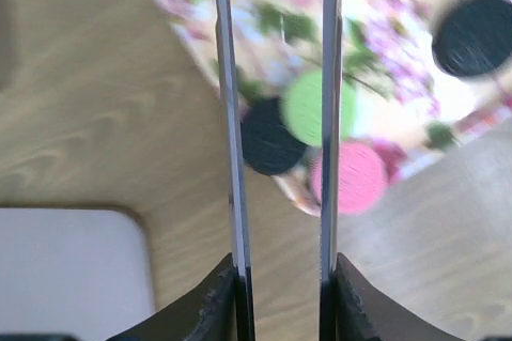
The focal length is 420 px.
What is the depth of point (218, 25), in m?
0.247
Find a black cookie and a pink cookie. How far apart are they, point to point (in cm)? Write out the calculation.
Black cookie: pixel (478, 35), depth ~ 23.1 cm
Pink cookie: pixel (362, 187), depth ~ 25.0 cm
Difference across the image ~ 10.4 cm
Depth difference = 25.0 - 23.1 = 1.9 cm
Total distance = sqrt(difference across the image**2 + depth difference**2) = sqrt(10.4**2 + 1.9**2) = 10.6 cm
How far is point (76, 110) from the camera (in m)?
0.268
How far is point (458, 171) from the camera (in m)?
0.268
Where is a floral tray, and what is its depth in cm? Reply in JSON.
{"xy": [417, 112], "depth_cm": 25.6}
